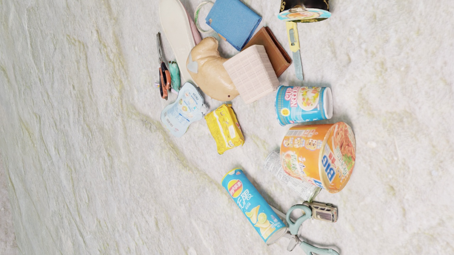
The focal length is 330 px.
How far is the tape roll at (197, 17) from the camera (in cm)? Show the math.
Opposite edges: (206, 0), (205, 33)
Actual span ≈ 9.4 cm
Span in the image = √((206 - 205)² + (33 - 0)²) = 33 px
Depth = focal length × actual span / span in the image = 330 × 9.4 / 33 = 94.0 cm
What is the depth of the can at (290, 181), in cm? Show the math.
Opposite edges: (267, 155), (314, 198)
Actual span ≈ 15.6 cm
Span in the image = √((314 - 267)² + (198 - 155)²) = 64 px
Depth = focal length × actual span / span in the image = 330 × 15.6 / 64 = 80.4 cm
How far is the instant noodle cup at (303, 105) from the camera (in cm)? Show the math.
Opposite edges: (274, 105), (332, 105)
Actual span ≈ 13.1 cm
Span in the image = 332 - 274 = 58 px
Depth = focal length × actual span / span in the image = 330 × 13.1 / 58 = 74.5 cm
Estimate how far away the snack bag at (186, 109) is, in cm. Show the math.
Opposite edges: (199, 92), (168, 131)
Actual span ≈ 15.2 cm
Span in the image = √((199 - 168)² + (131 - 92)²) = 50 px
Depth = focal length × actual span / span in the image = 330 × 15.2 / 50 = 100.3 cm
